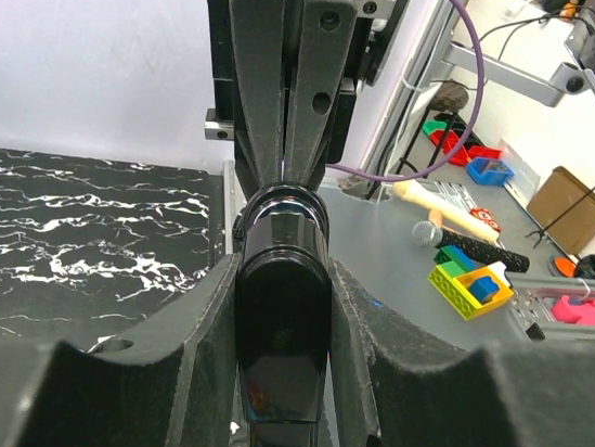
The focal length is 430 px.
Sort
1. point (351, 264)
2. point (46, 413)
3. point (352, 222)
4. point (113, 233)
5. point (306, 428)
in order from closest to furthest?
point (46, 413) < point (306, 428) < point (113, 233) < point (351, 264) < point (352, 222)

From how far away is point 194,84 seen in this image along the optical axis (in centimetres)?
71.7

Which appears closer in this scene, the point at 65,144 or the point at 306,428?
the point at 306,428

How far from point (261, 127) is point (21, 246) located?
1.796 feet

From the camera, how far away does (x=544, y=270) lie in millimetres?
2164

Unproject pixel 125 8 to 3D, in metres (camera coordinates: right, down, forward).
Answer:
(-0.261, -0.326, 0.625)

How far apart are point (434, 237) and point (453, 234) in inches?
1.73

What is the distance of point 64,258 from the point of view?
0.583 m

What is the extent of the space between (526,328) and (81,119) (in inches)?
33.41

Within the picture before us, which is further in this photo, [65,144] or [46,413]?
[65,144]

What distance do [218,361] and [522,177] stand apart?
9.592ft

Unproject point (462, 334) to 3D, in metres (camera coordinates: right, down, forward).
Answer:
(0.261, 0.176, 0.679)

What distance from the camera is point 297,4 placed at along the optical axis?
6.63 inches

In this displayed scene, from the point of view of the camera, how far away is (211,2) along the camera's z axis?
17.2 centimetres

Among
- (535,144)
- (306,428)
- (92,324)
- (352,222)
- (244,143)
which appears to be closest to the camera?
(306,428)

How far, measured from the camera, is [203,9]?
63.7 cm

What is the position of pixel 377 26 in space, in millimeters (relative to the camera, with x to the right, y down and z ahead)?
(38, -93, 198)

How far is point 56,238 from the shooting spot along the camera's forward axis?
1.989 ft

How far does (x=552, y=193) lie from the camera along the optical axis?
235.7 centimetres

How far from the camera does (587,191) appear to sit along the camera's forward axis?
2.213m

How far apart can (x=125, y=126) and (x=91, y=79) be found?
0.095 meters

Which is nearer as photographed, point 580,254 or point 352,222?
point 352,222

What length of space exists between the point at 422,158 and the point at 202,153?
6.706ft
